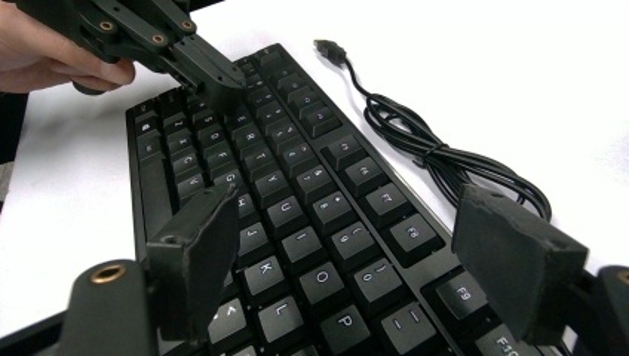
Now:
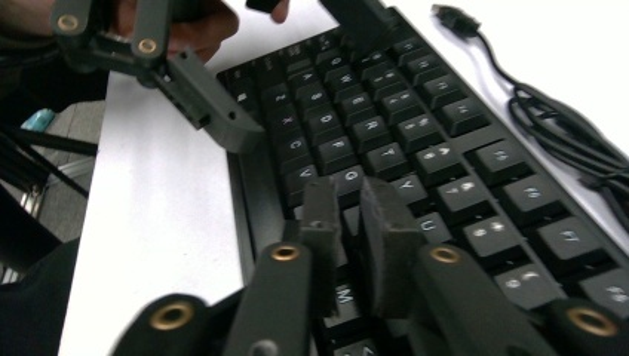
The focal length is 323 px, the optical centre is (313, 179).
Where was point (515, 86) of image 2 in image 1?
[368, 97]
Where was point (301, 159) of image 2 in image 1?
[192, 170]
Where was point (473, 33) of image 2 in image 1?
[343, 59]
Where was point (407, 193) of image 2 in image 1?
[272, 184]
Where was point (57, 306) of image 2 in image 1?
out of view
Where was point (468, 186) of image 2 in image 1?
[318, 172]
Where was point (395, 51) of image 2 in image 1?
[274, 77]
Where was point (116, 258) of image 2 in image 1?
[18, 285]
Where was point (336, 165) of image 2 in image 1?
[219, 171]
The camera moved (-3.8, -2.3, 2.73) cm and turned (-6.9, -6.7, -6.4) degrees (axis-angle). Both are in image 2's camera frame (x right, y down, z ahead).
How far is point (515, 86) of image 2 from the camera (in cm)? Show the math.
In image 1: (368, 97)
Lens distortion: small
With the camera's turn undone = (368, 97) rotated by (6.9, 6.7, 6.4) degrees = (423, 60)
Shift in x = 423 - 515 = -92 px
Pixels from centre = 423 - 313 = 110 px
Depth = (focal length * move right - pixels from centre * move ahead) / shift = (323 * (-3.8) - 110 * 2.73) / (-92) = (-1227.4 - 300.3) / (-92) = -1527.7 / (-92) = 16.6 cm
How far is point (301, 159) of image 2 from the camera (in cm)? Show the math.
In image 1: (192, 170)
Lens distortion: small
With the camera's turn undone = (192, 170) rotated by (6.9, 6.7, 6.4) degrees = (236, 121)
Shift in x = 236 - 301 = -65 px
Pixels from centre = 236 - 313 = -77 px
Depth = (focal length * move right - pixels from centre * move ahead) / shift = (323 * (-3.8) - (-77) * 2.73) / (-65) = (-1227.4 - (-210.21)) / (-65) = -1017.19 / (-65) = 15.6 cm
